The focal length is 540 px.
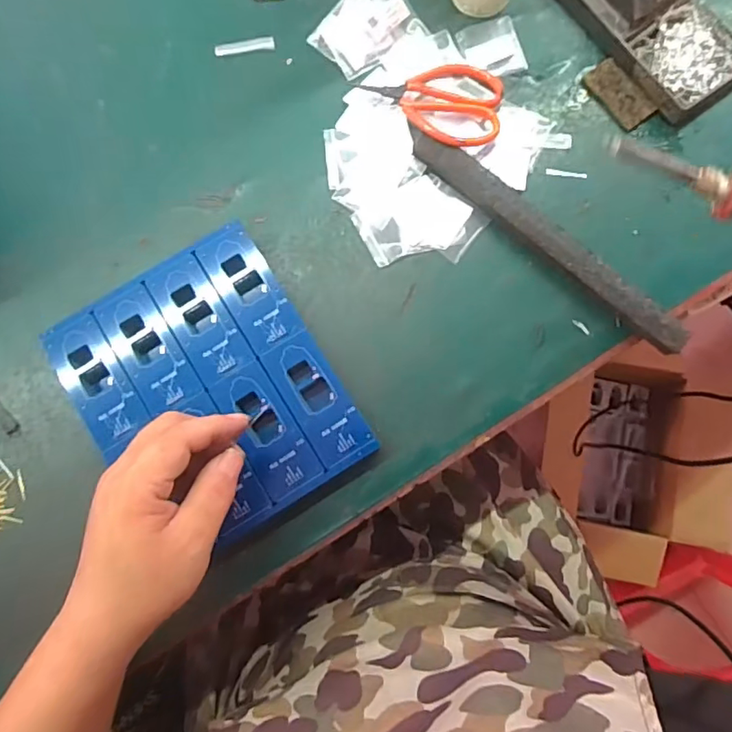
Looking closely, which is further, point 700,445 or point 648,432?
point 648,432

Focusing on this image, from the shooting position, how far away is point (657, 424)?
1.040m

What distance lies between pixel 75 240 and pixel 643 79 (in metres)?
0.449

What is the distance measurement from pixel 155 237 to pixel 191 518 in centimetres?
22.5

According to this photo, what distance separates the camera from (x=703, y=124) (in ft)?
1.401

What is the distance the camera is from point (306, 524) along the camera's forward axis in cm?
38.0

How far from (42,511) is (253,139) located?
318 millimetres

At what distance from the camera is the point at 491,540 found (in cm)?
50.0

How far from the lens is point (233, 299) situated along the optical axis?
386 mm

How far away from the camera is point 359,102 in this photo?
0.420 m

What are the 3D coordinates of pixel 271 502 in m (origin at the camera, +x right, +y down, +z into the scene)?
(-0.064, 0.092, 0.366)

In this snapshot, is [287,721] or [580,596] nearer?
[287,721]

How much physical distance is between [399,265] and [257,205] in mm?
118

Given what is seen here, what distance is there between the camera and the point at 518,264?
40.3cm

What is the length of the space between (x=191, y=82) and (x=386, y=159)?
17.0 centimetres

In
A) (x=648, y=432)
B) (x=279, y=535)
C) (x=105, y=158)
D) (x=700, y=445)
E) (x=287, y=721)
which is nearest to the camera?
(x=287, y=721)

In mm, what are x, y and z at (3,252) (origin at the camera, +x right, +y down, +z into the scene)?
(-272, -85, 407)

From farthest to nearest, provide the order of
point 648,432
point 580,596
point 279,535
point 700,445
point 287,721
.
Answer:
point 648,432
point 700,445
point 580,596
point 279,535
point 287,721

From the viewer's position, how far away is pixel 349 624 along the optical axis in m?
0.414

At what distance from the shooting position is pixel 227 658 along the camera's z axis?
50.2 cm

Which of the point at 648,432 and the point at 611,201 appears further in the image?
the point at 648,432

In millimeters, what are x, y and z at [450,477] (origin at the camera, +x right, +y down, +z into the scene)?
(81, 107, 520)

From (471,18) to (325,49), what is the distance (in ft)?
0.399
